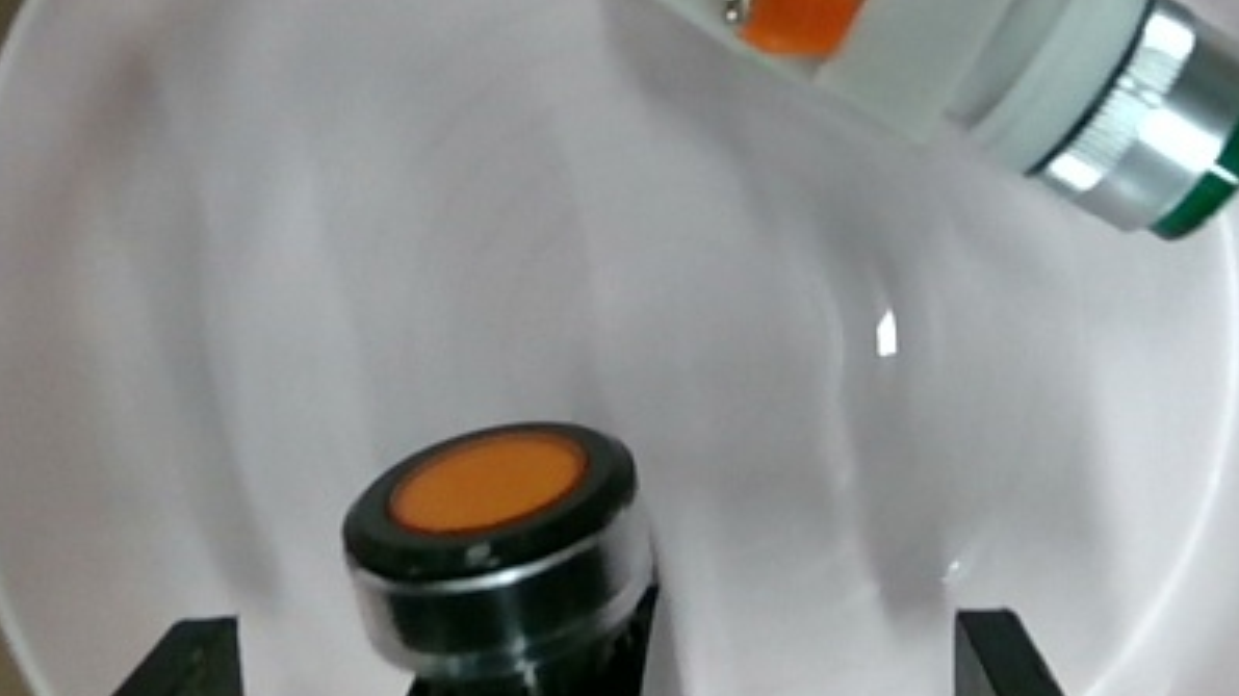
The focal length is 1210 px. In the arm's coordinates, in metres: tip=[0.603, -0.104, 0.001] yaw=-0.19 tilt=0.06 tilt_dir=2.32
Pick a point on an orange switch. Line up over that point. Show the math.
Orange switch: at (504, 644)
Where the gripper would land: (598, 634)
Gap right in the image ≈ -0.006 m
Gap up in the image ≈ 0.015 m
Image right, in the arm's axes = (cos(yaw), sin(yaw)) = (cos(-0.19), sin(-0.19)) = (0.982, -0.189)
Image up, in the arm's axes = (-sin(yaw), cos(yaw)) = (0.189, 0.982)
Move = gap right · image right + gap up · image up = -0.006 · (0.982, -0.189) + 0.015 · (0.189, 0.982) = (-0.003, 0.016) m
New position = tip + move = (0.603, -0.104) + (-0.003, 0.016) = (0.600, -0.088) m
Distance to move = √((-0.003)² + 0.016²) = 0.016 m
Lined up before the move (within 0.02 m)? 0.016 < 0.02, so yes
